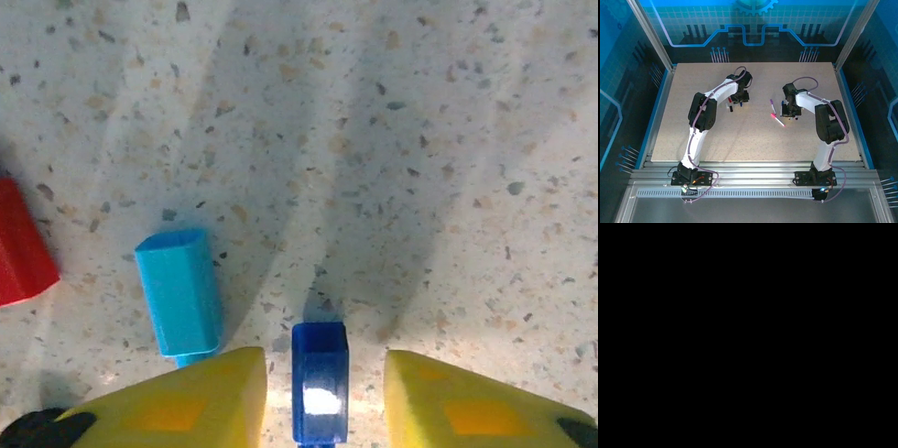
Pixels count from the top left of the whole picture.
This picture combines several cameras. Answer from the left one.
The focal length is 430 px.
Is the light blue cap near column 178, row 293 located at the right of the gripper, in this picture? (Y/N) N
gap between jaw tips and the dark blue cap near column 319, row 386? Roughly 0.5 cm.
